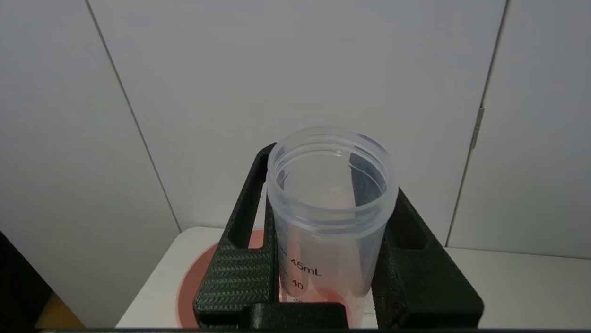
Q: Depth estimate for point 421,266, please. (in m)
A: about 0.073 m
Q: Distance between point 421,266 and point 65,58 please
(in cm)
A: about 43.3 cm
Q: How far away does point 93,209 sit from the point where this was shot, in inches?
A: about 19.6 in
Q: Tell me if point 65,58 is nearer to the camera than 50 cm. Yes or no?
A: yes
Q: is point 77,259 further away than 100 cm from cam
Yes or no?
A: no
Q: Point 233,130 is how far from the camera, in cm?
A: about 36.7 cm
